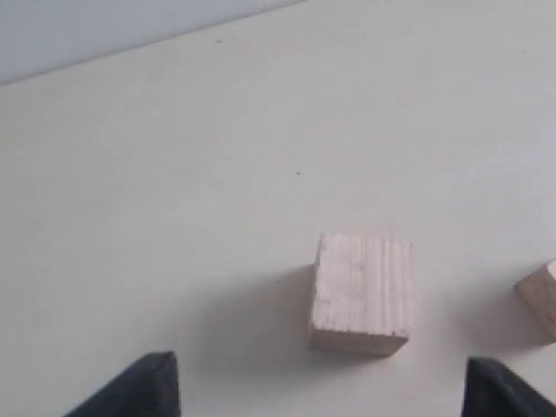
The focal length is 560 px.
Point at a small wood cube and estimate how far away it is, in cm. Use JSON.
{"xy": [362, 284], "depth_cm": 27.6}
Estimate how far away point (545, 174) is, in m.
0.366
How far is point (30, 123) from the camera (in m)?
0.346
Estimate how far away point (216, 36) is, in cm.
38.3
